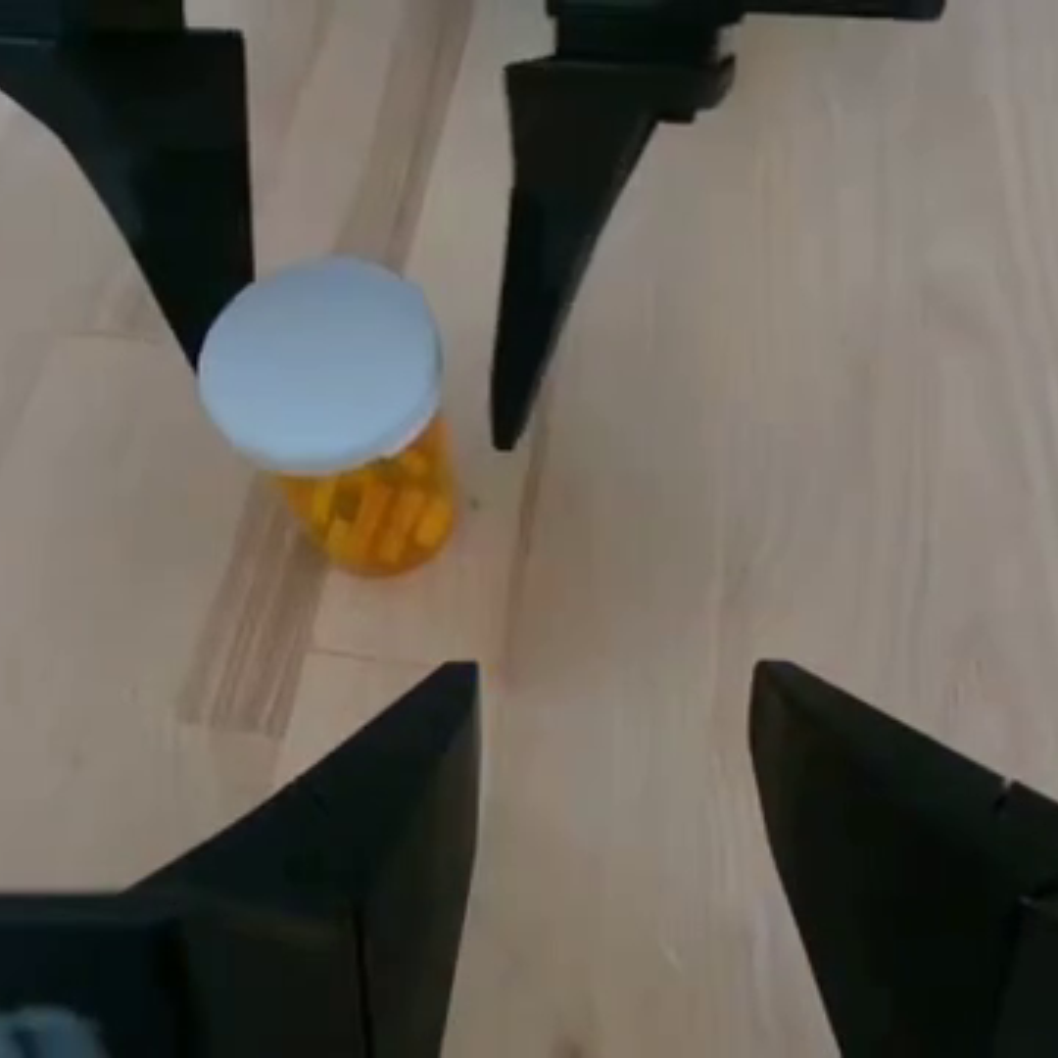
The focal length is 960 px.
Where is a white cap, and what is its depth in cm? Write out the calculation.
Position in the image: (318, 362)
Edges: (207, 408), (437, 325)
Span in the image = sqrt((437 - 207)**2 + (408 - 325)**2) = 245 px
Actual span ~ 4.4 cm
Distance = focal length * actual span / span in the image = 960 * 4.4 / 245 = 17.2 cm
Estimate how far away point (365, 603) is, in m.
0.225
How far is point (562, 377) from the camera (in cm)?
24.9
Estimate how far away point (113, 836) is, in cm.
20.6
